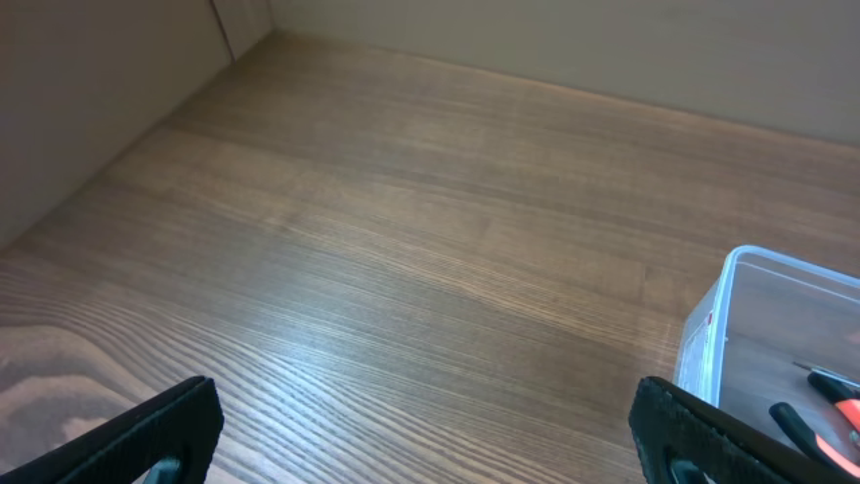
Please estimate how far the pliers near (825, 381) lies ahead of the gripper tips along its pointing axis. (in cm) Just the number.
20

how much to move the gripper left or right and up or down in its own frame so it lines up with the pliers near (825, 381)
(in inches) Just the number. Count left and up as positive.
[-13, -7]

